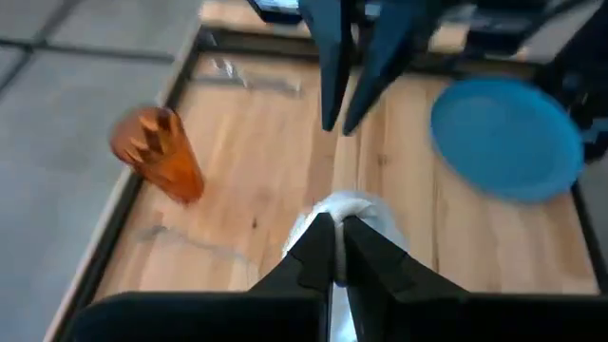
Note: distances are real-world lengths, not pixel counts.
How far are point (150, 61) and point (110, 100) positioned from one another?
0.337 metres

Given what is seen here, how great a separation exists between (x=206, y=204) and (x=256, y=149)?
0.132 meters

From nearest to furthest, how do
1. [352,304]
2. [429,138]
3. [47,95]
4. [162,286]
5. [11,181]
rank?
[352,304] < [162,286] < [429,138] < [11,181] < [47,95]

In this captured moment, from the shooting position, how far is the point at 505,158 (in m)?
0.550

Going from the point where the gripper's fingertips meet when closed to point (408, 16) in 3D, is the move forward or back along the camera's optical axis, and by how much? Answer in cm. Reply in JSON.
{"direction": "forward", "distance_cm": 4.9}

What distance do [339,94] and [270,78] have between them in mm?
492

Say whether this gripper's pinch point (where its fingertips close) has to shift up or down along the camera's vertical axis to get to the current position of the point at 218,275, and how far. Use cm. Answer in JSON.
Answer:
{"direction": "down", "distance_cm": 13.2}

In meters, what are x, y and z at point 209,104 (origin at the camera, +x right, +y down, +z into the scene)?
(-0.194, -0.140, 0.615)

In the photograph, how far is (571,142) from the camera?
54.8cm

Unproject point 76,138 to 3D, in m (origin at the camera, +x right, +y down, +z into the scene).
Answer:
(-1.173, -0.182, 1.554)

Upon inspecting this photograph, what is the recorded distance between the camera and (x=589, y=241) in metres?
0.485

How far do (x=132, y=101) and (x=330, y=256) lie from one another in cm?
191.6

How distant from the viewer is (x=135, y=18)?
2006 mm

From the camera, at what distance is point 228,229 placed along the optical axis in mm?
492

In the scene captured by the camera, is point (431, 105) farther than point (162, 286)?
Yes

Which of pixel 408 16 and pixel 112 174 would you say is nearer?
pixel 408 16

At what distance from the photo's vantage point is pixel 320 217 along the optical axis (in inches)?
3.90

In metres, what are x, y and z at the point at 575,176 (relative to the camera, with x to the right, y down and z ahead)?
(0.455, 0.004, 0.514)

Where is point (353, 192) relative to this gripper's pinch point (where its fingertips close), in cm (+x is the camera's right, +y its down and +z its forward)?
(7.1, 1.3, 41.6)

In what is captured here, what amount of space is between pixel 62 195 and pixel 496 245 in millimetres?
1701

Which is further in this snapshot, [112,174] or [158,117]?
[112,174]

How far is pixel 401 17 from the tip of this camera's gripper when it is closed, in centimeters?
12.2

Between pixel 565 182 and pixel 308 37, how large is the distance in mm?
565

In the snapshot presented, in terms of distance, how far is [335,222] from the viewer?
0.316 ft

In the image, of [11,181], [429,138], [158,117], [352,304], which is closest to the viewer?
[352,304]

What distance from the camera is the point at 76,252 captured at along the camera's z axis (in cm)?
128.7

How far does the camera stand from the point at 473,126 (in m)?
0.583
